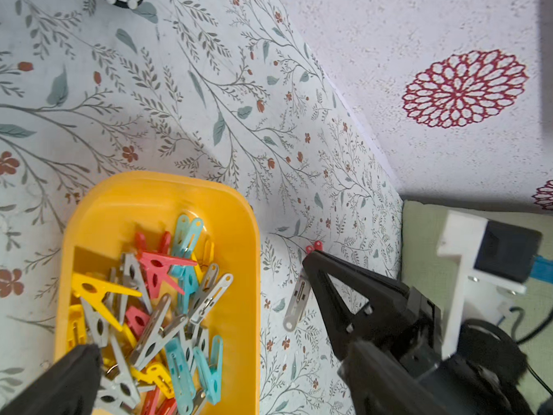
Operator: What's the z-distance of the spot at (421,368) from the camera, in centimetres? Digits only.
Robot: 19.3
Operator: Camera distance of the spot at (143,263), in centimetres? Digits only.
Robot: 21.0
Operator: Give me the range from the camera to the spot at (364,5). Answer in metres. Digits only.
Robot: 0.456
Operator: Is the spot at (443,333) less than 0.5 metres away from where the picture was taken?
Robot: yes
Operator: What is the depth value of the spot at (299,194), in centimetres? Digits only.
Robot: 43.7
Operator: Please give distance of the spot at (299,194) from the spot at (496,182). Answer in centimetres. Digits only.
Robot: 56.5
